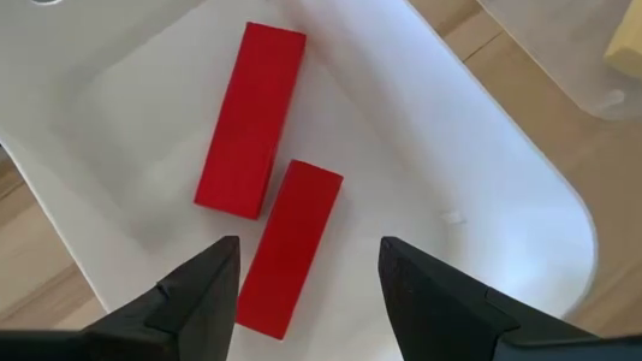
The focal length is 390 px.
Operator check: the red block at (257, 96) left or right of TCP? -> left
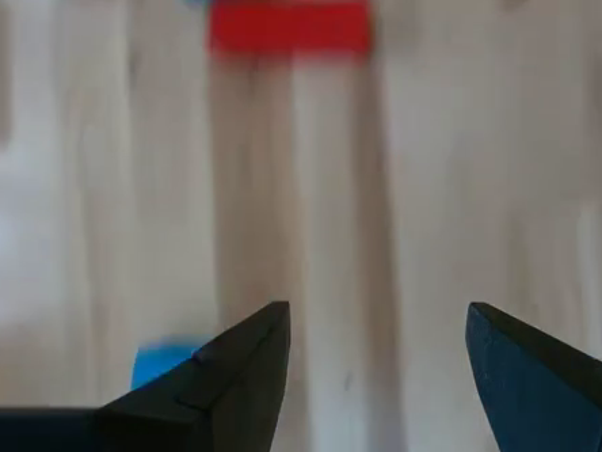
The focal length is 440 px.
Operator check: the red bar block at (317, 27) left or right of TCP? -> left
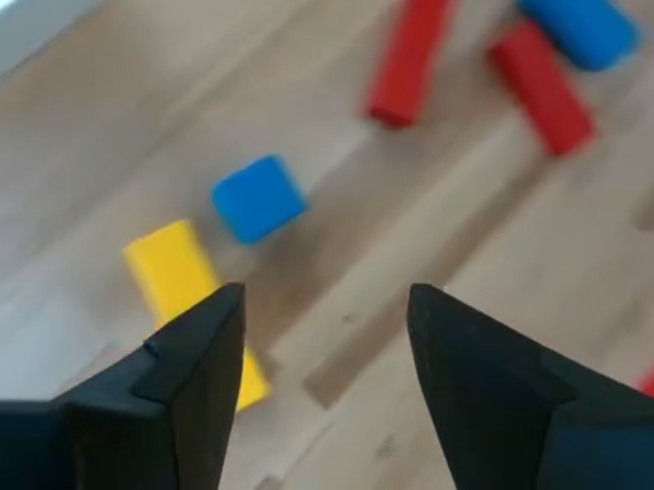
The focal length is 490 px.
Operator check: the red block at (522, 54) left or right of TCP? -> right
